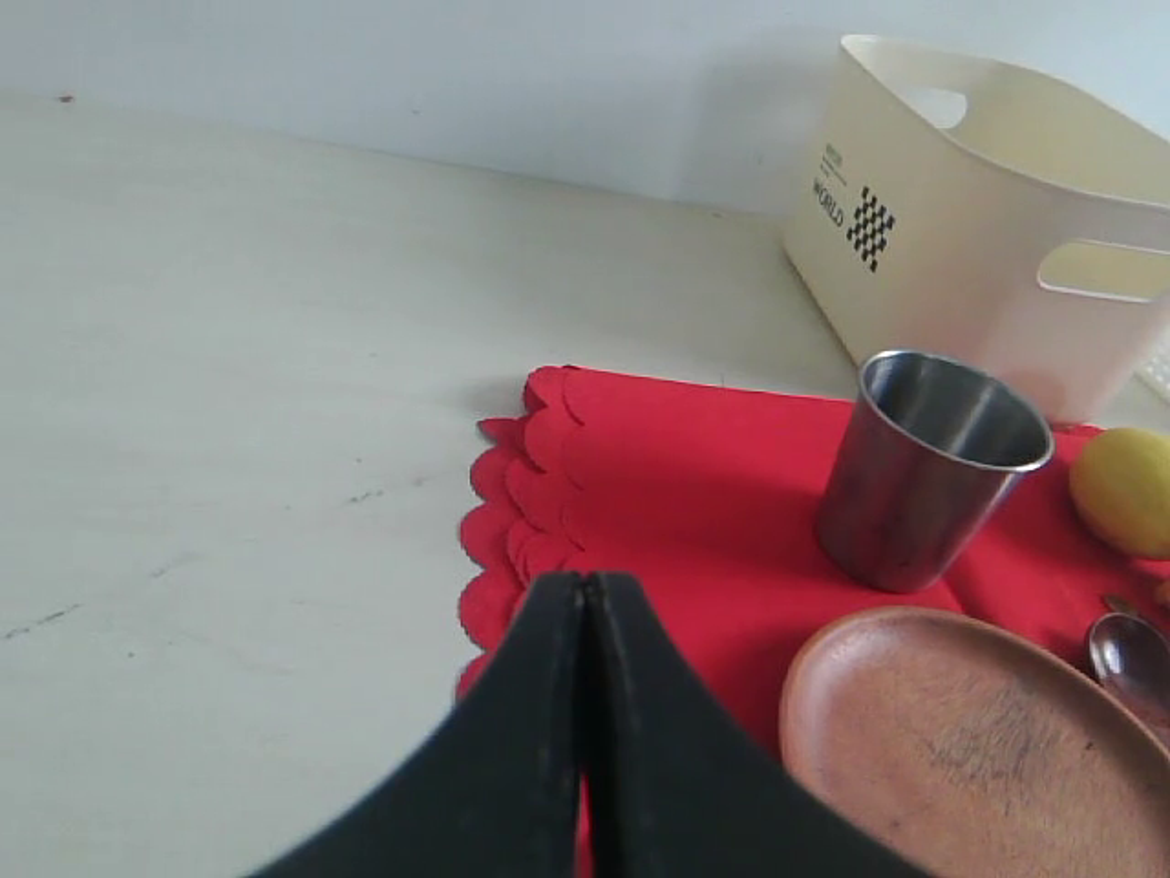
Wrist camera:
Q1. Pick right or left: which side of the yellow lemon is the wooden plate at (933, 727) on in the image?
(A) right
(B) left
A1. B

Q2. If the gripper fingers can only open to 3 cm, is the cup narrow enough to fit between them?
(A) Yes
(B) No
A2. B

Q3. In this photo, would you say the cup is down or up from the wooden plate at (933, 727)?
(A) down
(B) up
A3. B

